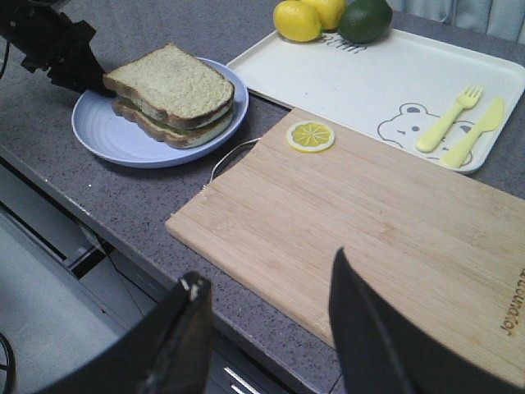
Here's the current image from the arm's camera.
To slide the cutting board at (432, 237) toward the centre of the photo, which side of it should you push on, right or left? Right.
If this photo were cut into a left photo and a right photo, which one, left or right, would the cutting board at (432, 237) mostly fit into? Right.
